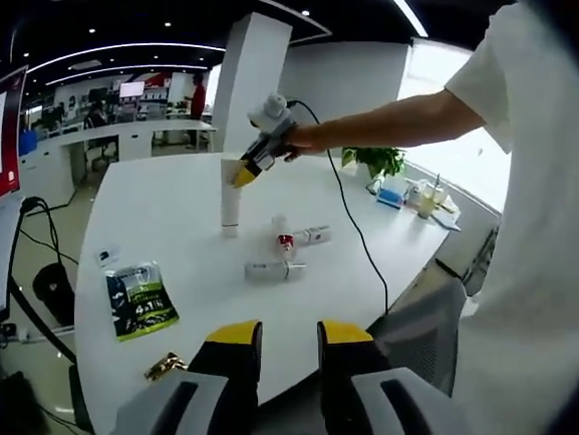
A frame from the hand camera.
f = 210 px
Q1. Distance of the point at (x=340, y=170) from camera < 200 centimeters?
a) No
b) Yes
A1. b)

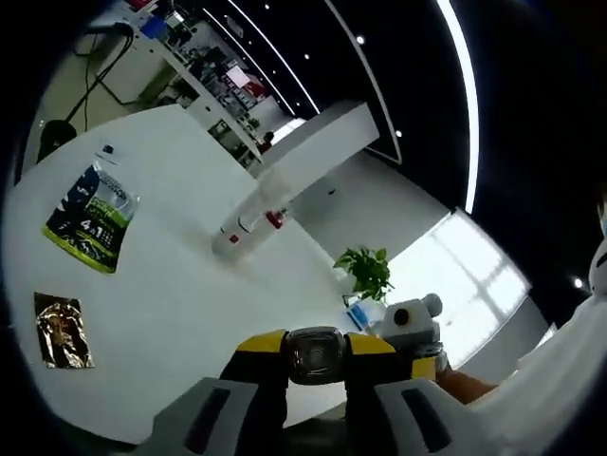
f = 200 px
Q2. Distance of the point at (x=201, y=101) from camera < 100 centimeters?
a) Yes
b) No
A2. b)

